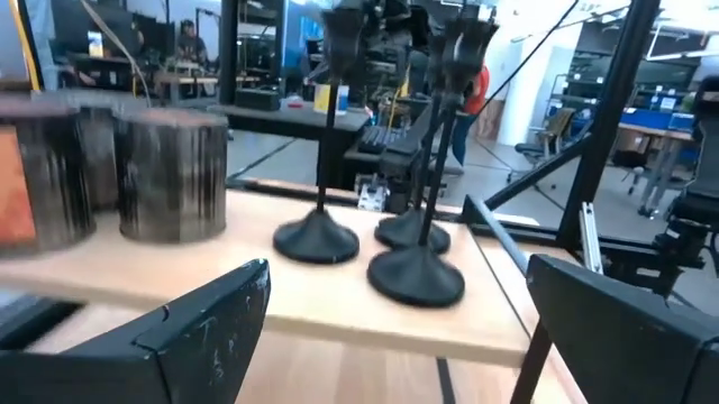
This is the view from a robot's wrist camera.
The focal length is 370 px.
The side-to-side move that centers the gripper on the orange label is 21 cm to the left.
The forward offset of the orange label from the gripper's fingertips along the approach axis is 10 cm.
